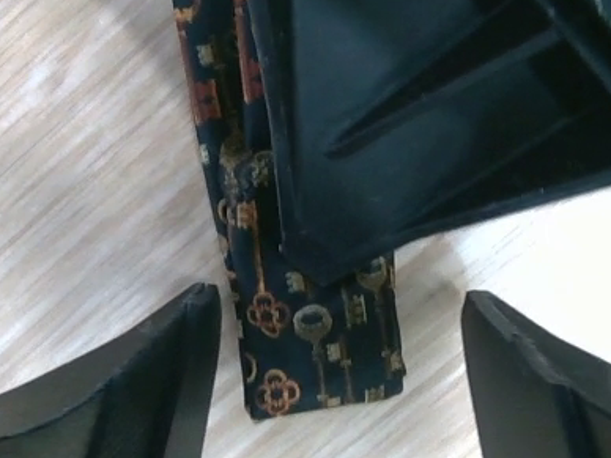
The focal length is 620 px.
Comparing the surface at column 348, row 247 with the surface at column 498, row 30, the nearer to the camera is the surface at column 498, row 30.
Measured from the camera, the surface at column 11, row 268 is 6.0 in away.
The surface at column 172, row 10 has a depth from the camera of 5.6 in.
